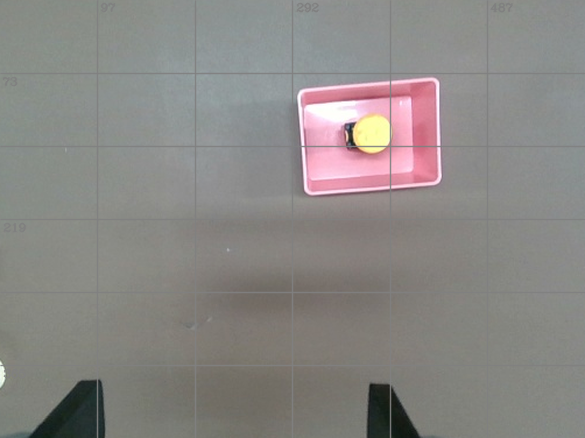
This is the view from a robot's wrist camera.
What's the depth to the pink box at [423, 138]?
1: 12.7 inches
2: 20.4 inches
2
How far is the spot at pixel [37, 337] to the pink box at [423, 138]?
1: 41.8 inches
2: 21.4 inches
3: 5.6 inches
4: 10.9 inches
2
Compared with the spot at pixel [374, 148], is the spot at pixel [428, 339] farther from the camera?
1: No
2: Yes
2
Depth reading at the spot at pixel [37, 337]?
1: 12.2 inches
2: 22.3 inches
2
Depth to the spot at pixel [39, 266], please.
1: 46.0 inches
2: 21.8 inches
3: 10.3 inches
2
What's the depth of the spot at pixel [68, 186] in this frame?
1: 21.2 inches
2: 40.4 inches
1
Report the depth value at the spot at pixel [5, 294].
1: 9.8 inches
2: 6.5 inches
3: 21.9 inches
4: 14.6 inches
3
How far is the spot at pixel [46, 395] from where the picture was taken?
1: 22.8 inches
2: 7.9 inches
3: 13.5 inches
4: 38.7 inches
1
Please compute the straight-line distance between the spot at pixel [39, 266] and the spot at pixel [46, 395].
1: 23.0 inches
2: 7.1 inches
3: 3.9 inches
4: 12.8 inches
2
